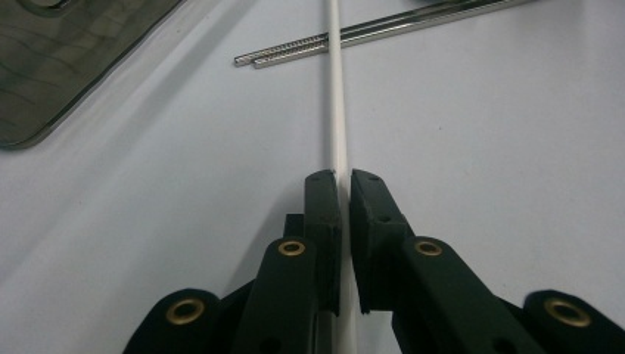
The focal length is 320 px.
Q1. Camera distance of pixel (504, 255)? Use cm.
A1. 11.3 cm

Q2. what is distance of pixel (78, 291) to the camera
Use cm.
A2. 9.4 cm

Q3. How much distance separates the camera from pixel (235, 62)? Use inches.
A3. 5.6 in

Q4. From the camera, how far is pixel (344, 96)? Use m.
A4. 0.139 m

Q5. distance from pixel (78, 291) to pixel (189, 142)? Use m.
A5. 0.058 m

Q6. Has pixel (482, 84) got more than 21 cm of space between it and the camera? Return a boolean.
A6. false

